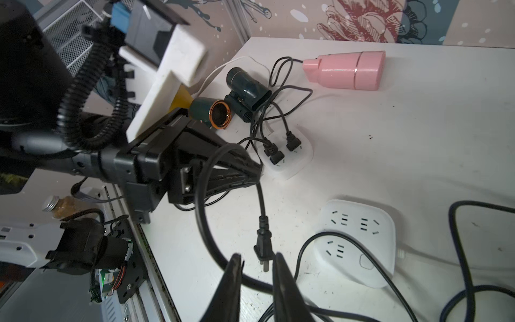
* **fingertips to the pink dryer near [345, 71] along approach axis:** 343 mm
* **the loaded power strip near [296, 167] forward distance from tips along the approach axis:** 242 mm
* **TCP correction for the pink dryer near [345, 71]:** 180 mm to the right, then 72 mm up
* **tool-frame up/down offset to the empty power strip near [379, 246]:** 113 mm down
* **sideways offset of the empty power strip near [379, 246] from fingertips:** 161 mm to the right
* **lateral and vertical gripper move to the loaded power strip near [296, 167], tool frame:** 75 mm to the right, then 81 mm down
